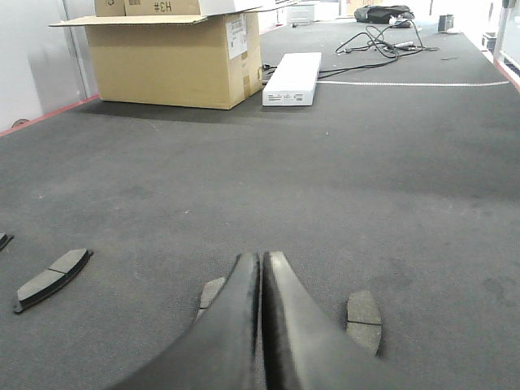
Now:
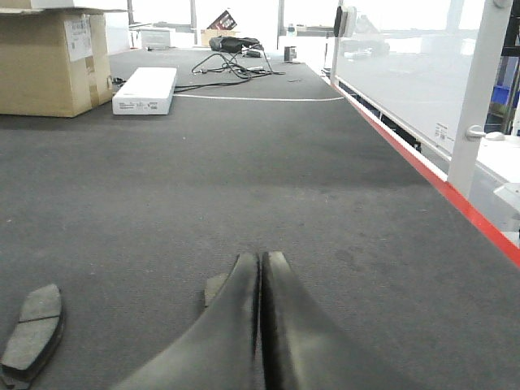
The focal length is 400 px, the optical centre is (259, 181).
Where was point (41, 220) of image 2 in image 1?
[210, 214]
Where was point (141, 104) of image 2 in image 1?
[288, 96]
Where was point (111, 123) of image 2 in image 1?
[261, 115]
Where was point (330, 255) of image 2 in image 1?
[477, 283]
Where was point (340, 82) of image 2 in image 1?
[505, 60]
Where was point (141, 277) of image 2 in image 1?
hidden
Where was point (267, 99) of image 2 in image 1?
[416, 85]
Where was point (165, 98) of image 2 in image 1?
[309, 90]
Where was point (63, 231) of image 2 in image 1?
[227, 226]
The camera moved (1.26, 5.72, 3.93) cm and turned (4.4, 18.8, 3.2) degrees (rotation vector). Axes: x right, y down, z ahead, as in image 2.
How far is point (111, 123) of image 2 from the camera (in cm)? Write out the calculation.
In image 1: (261, 115)
Lens distortion: small
Corrected for the turn = (261, 115) rotated by (-4.4, -18.8, -3.2) degrees = (123, 148)
Parallax in y = 148 − 123 = 25 px
Pixels from centre = 148 − 181 = -33 px
Depth = (focal length × move down − pixels from centre × move ahead) / parallax = (400 × 5.72 − (-33) × 3.93) / 25 = (2288 − (-129.69)) / 25 = 2417.69 / 25 = 96.7 cm
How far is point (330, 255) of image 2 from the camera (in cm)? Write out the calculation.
In image 1: (477, 283)
Lens distortion: small
Corrected for the turn = (477, 283) rotated by (-4.4, -18.8, -3.2) degrees = (336, 295)
Parallax in y = 295 − 255 = 40 px
Pixels from centre = 295 − 181 = 114 px
Depth = (focal length × move down − pixels from centre × move ahead) / parallax = (400 × 5.72 − 114 × 3.93) / 40 = (2288 − 448.02) / 40 = 1839.98 / 40 = 46.0 cm
